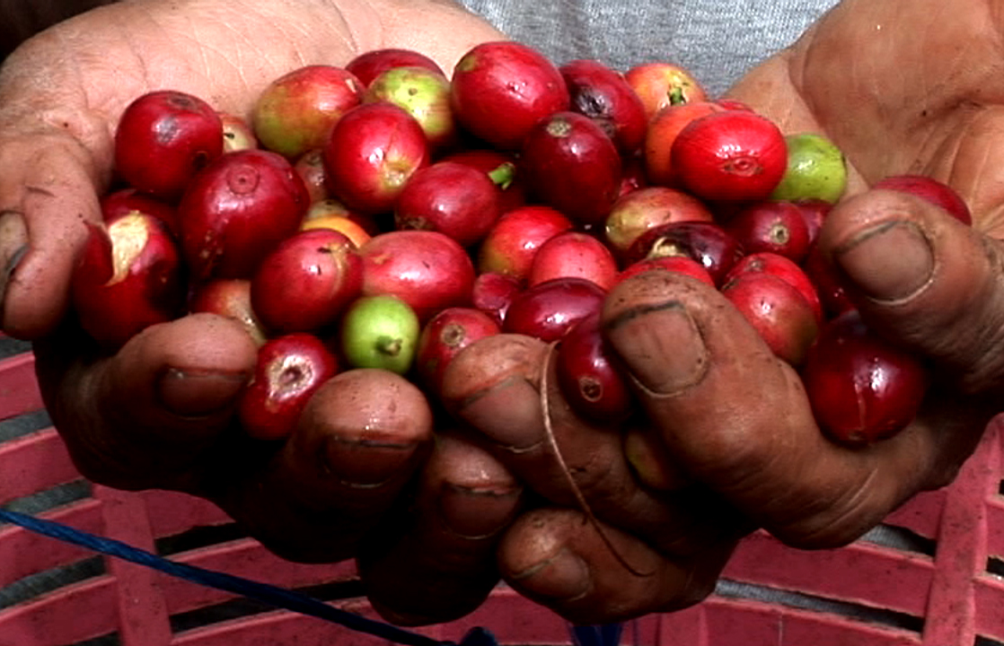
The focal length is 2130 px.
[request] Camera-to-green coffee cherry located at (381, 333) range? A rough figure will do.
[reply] 34 cm.
